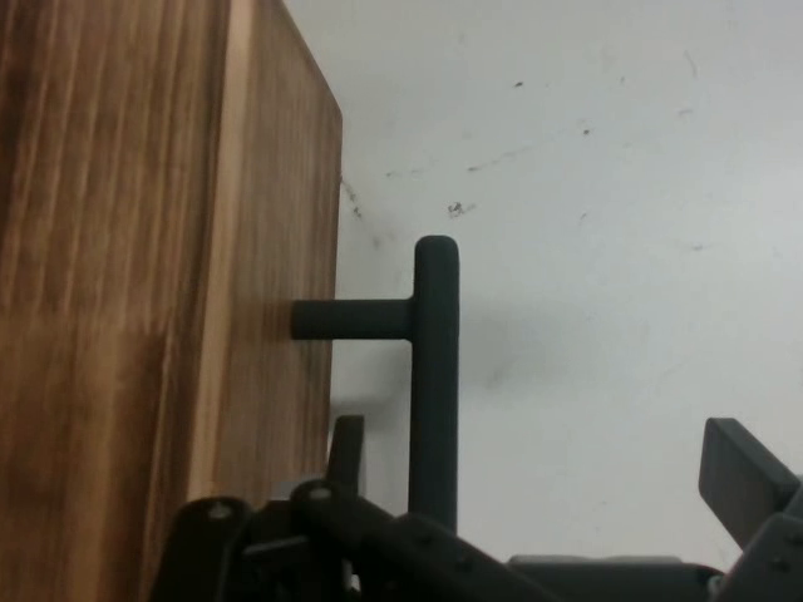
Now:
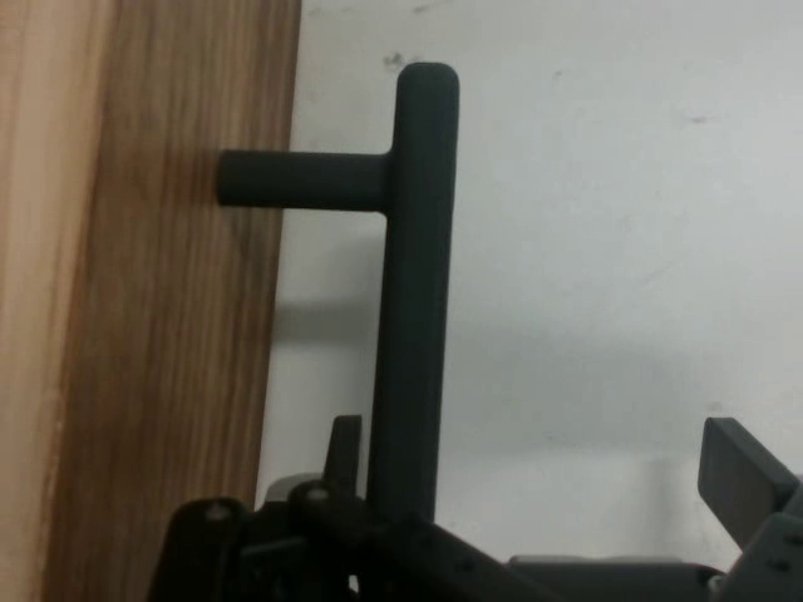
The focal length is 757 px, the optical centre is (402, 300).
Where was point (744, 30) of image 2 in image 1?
[729, 177]
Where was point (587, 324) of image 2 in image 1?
[621, 411]
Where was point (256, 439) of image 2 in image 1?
hidden
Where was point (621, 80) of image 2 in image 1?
[635, 219]
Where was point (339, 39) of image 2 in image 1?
[412, 193]
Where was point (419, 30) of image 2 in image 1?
[474, 184]
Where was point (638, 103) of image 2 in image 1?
[649, 236]
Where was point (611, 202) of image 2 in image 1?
[633, 314]
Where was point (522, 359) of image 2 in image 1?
[571, 441]
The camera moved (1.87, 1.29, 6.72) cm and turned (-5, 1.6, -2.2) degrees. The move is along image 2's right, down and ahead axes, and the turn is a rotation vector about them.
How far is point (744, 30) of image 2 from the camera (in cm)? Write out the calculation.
Same point in image 1: (729, 177)
Lens distortion: small
With the camera's turn undone = (729, 177) rotated by (5, -1.6, 2.2) degrees = (715, 122)
Disparity in y = 122 - 30 = 92 px
Pixels from centre = 122 - 300 = -178 px
Depth = (focal length * move down - pixels from centre * move ahead) / disparity = (757 * 1.29 - (-178) * 6.72) / 92 = (976.53 - (-1196.16)) / 92 = 2172.69 / 92 = 23.6 cm
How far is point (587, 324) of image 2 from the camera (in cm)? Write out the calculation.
Same point in image 1: (621, 411)
Lens distortion: small
With the camera's turn undone = (621, 411) rotated by (5, -1.6, 2.2) degrees = (593, 351)
Disparity in y = 351 - 324 = 27 px
Pixels from centre = 351 - 300 = 51 px
Depth = (focal length * move down - pixels from centre * move ahead) / disparity = (757 * 1.29 - 51 * 6.72) / 27 = (976.53 - 342.72) / 27 = 633.81 / 27 = 23.5 cm
